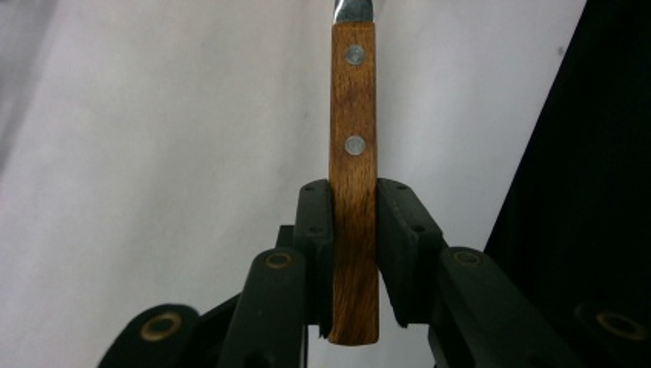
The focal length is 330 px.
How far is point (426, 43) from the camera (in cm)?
13.9
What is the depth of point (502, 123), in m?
0.135
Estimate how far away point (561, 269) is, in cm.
16.0
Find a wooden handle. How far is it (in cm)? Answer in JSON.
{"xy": [353, 169], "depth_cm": 8.6}
